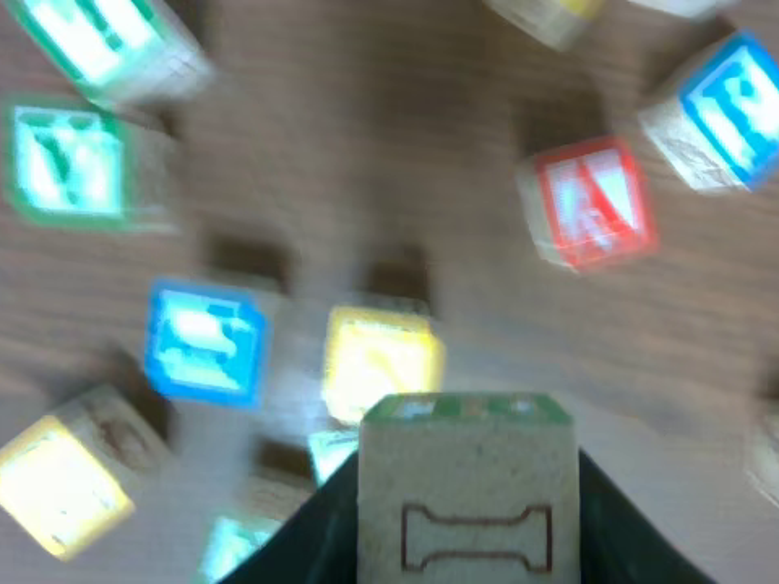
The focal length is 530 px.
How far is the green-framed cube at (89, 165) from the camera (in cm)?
14.7
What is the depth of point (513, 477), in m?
0.072
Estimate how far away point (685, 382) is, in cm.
20.0
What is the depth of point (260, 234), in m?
0.180
